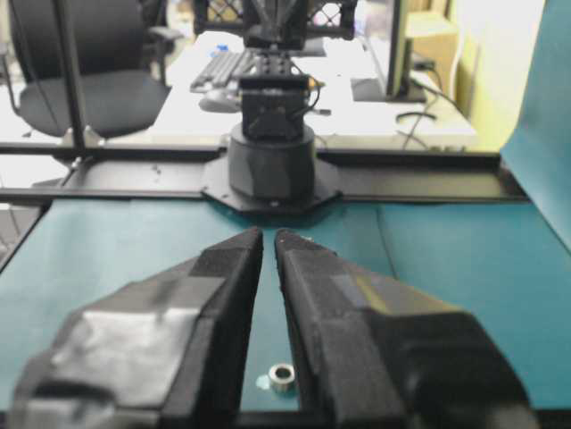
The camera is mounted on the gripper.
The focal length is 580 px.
Q: Compare the depth of the spot at (256, 399) and the spot at (437, 191); which is closer to the camera?
A: the spot at (256, 399)
Q: Compare the depth of the spot at (433, 123) and the spot at (330, 58); which is closer to the camera?
A: the spot at (433, 123)
Q: Compare the depth of the spot at (426, 174) and the spot at (127, 49); which is closer to the camera?
A: the spot at (426, 174)
Q: Please determine how far apart the spot at (476, 211) and the spot at (330, 58) are.
A: approximately 80.6 centimeters
Q: How far does the camera sit from the spot at (476, 211)?
A: approximately 69.2 centimeters
Q: Judging from the image, how far is the spot at (437, 191) from the spot at (127, 49)?
A: approximately 141.2 centimeters
